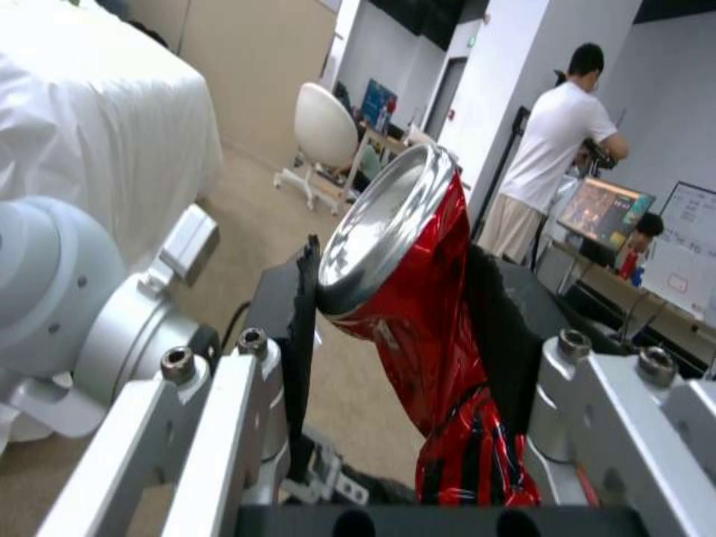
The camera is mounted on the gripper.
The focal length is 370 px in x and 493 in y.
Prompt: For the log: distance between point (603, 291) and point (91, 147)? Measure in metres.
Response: 3.02 m.

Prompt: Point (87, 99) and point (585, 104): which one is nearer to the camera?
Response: Point (87, 99).

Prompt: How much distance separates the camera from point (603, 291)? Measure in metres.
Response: 2.64 m.

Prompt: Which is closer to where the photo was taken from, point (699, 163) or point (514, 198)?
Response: Point (514, 198).

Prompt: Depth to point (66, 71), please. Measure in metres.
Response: 0.67 m.

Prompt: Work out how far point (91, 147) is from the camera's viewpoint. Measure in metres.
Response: 0.69 m.

